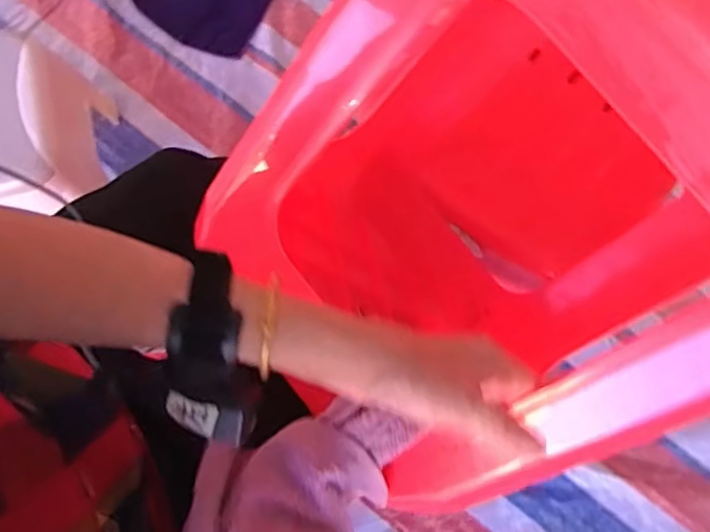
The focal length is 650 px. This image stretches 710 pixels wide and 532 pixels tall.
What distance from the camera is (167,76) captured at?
1.15 m

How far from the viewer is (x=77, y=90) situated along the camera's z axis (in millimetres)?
990

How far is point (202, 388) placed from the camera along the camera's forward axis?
1.168ft

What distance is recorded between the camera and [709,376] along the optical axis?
341 millimetres

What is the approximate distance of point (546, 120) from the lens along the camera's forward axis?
30.06 inches

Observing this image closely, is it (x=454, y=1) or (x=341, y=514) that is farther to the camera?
(x=341, y=514)

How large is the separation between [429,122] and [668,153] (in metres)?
0.36

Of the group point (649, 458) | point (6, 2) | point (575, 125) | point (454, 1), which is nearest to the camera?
point (454, 1)

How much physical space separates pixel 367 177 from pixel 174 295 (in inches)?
15.26

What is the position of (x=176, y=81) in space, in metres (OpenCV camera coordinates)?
(-0.321, -0.333, 1.148)

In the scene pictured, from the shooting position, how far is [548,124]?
762 mm

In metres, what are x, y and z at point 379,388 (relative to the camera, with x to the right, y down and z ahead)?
(0.013, 0.064, 0.344)

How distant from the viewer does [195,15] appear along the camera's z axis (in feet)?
3.83

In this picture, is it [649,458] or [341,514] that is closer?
[341,514]

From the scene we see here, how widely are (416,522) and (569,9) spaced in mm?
851

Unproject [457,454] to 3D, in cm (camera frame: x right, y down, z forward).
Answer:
(6.5, 11.9, 42.0)

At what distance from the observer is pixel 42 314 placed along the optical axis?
307 mm

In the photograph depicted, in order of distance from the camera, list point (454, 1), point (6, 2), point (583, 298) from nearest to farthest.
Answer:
point (454, 1) < point (583, 298) < point (6, 2)

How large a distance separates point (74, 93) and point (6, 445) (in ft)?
2.55

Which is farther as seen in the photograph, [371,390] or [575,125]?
[575,125]

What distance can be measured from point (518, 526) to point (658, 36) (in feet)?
2.82

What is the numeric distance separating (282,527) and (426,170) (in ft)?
1.34

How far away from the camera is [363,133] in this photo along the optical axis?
0.66 meters
